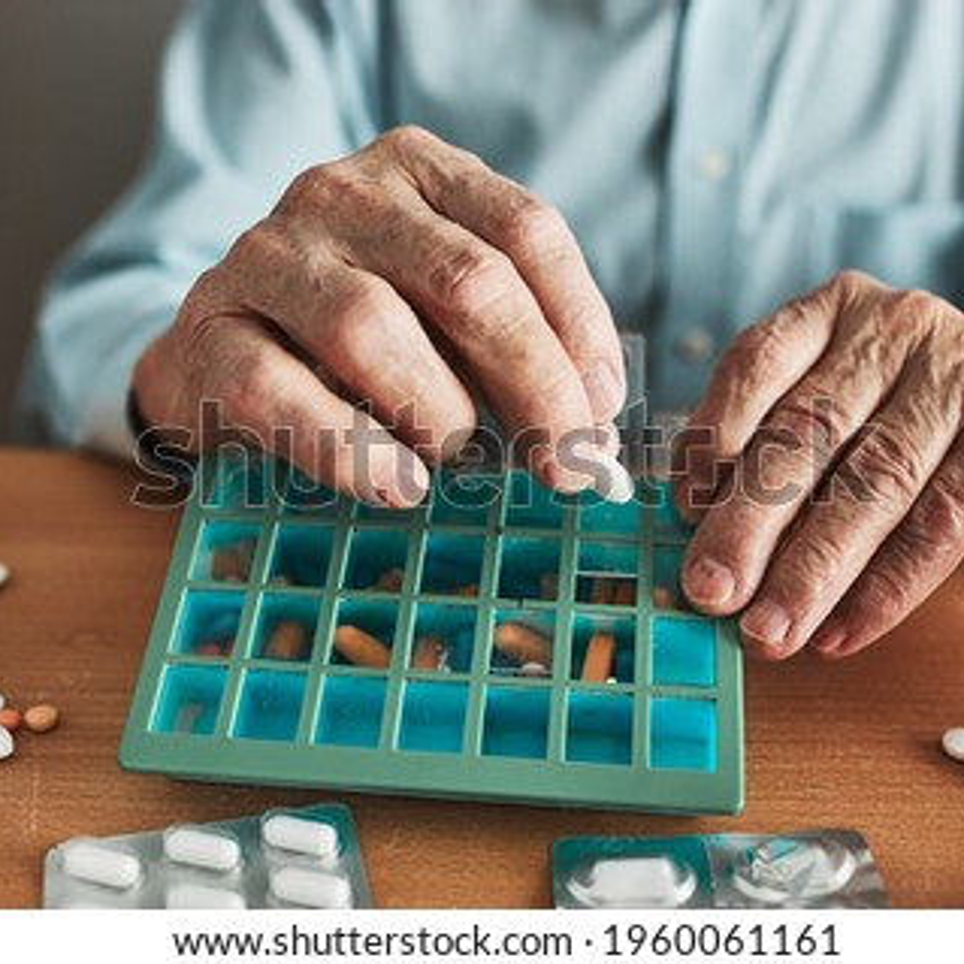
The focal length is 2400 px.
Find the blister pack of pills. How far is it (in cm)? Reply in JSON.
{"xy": [720, 871], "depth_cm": 57.9}
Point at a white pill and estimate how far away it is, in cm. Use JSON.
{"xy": [633, 883], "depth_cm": 57.1}
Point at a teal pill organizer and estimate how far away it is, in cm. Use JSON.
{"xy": [436, 645], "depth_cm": 61.8}
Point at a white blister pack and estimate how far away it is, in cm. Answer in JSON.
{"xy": [216, 865], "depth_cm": 57.8}
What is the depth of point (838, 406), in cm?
65.3
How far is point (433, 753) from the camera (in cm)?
58.3
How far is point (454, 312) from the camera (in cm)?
62.2
